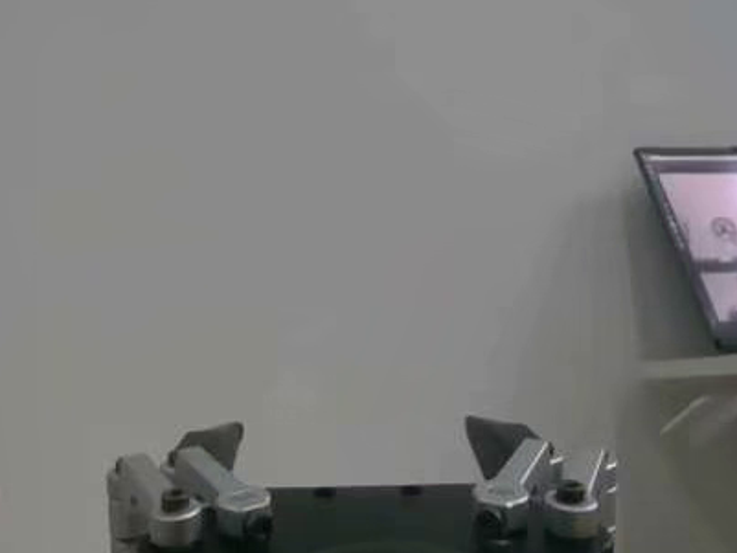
**Question:** Need depth of point column 521, row 180 from the camera. [cm]
**Answer:** roughly 67.9 cm

**Question:** Next, the distance between point column 379, row 445 and point column 252, row 0. [cm]
**Answer:** roughly 47.7 cm

**Question:** the camera and point column 379, row 445 more than 90 cm apart? (Y/N)
**Answer:** N

